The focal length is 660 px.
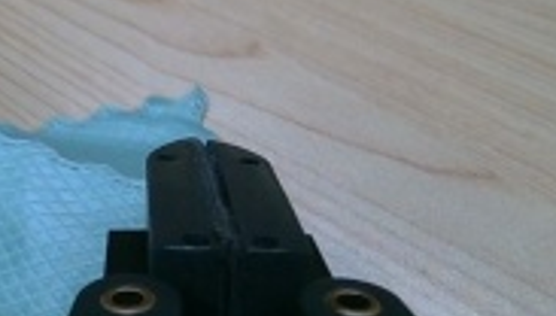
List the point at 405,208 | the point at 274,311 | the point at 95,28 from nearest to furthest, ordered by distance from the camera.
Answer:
1. the point at 274,311
2. the point at 405,208
3. the point at 95,28

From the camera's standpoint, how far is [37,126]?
6.35 inches

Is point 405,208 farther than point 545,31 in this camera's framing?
No

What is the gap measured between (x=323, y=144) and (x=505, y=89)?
0.048m

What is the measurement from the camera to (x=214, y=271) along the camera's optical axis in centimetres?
7.9

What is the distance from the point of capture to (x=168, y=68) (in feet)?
0.570

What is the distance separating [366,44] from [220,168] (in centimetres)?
9.2

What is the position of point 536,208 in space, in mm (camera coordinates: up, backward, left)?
(-11, -159, -55)

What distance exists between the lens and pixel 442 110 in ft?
0.563

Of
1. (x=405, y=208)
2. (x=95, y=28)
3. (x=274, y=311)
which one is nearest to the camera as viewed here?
(x=274, y=311)

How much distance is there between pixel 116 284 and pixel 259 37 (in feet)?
0.389

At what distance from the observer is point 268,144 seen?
0.163m

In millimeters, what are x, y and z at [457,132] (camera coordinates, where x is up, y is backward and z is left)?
(6, -168, -41)

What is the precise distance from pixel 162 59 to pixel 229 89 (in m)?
0.021

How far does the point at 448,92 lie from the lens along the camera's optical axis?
0.573ft

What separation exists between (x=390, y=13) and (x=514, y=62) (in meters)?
0.033

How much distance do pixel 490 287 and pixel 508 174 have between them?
2.9 cm

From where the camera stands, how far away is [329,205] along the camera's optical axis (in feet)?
0.510

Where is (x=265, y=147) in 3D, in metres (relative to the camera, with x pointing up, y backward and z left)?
(0.003, -0.163, 0.004)

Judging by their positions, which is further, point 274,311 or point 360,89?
point 360,89

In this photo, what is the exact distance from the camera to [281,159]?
0.527ft

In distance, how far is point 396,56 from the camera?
18.0 cm

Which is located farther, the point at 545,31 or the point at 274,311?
the point at 545,31
